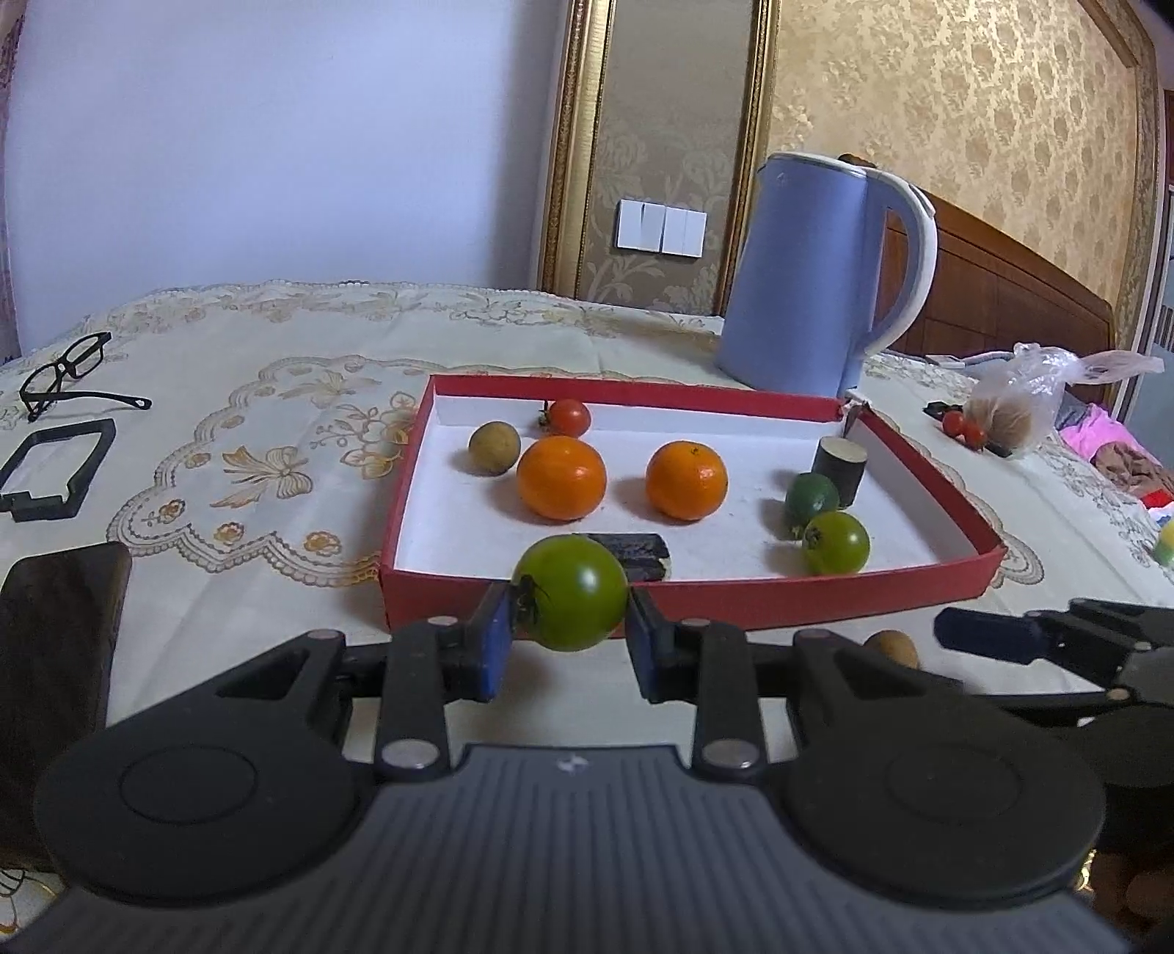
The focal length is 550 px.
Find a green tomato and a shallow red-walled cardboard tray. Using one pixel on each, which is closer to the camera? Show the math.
Green tomato: pixel (572, 588), depth ≈ 13.9 cm
Shallow red-walled cardboard tray: pixel (434, 584), depth ≈ 17.8 cm
Depths: 13.9 < 17.8
Answer: green tomato
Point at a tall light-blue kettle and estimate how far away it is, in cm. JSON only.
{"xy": [800, 329], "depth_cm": 44.9}
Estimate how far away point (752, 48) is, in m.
0.77
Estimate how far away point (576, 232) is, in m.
0.89
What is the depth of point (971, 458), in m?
0.42
